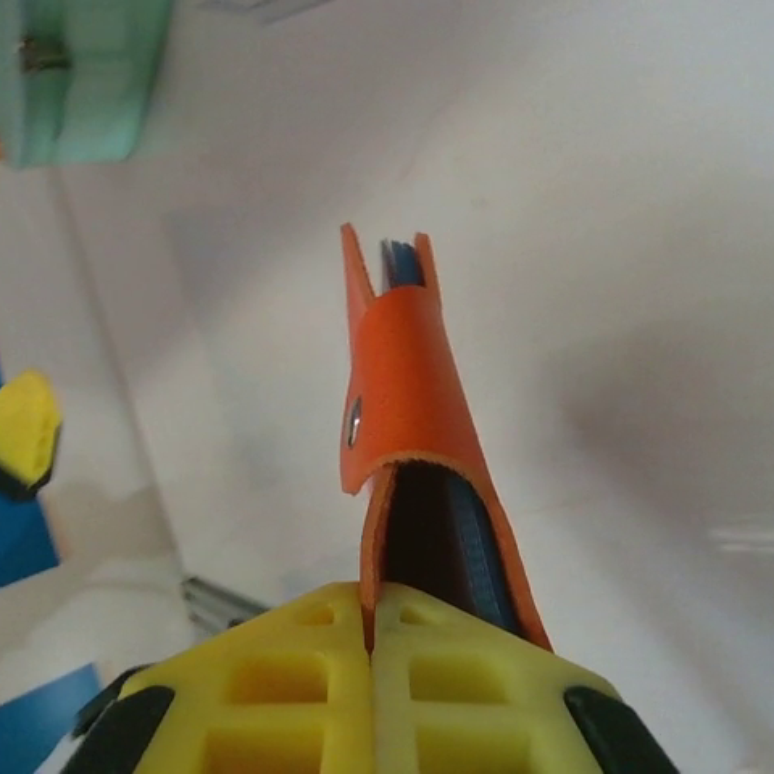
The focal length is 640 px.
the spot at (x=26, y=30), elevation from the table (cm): 8.0
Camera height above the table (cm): 14.9
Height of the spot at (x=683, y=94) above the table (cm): 0.0
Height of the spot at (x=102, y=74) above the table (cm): 4.4
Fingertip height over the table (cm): 11.1
